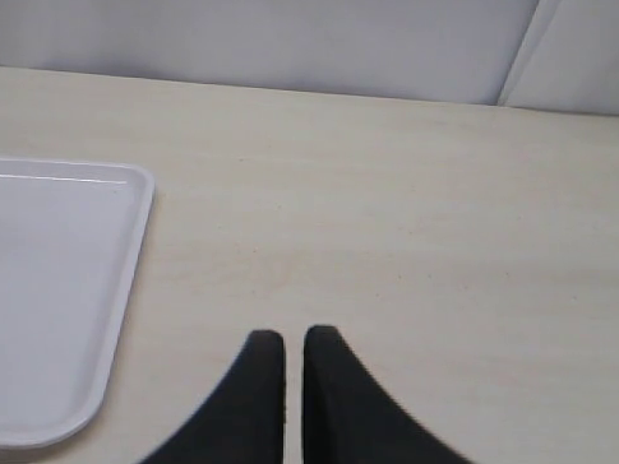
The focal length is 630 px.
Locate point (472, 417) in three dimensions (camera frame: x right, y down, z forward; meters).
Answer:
(0.089, 0.102, 0.354)

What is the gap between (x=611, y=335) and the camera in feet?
1.39

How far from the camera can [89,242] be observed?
0.44 m

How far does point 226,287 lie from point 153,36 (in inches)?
14.48

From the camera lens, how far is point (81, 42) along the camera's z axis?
2.188ft

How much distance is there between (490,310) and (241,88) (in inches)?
15.31

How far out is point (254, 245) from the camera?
456 millimetres

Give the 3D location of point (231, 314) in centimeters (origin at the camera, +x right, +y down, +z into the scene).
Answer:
(-4.9, 5.2, 39.6)

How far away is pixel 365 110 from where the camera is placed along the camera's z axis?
67.6 centimetres

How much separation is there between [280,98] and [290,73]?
0.120ft

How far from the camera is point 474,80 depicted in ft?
2.31

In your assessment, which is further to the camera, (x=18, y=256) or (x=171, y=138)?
(x=171, y=138)

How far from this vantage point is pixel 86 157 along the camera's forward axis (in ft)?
1.75

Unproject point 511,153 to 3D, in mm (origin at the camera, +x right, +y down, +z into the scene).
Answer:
(194, -76, 624)

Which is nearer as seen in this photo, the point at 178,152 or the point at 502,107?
the point at 178,152

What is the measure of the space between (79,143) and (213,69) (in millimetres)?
196

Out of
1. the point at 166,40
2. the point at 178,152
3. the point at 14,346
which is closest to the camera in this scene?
the point at 14,346

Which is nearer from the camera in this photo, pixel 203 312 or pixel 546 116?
pixel 203 312

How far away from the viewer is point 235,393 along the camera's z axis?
0.289 ft

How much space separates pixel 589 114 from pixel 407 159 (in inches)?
10.23

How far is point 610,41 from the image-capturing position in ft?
2.17

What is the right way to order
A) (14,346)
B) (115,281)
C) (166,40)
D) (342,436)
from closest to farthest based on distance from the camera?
(342,436) < (14,346) < (115,281) < (166,40)

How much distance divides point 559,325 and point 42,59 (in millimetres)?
579
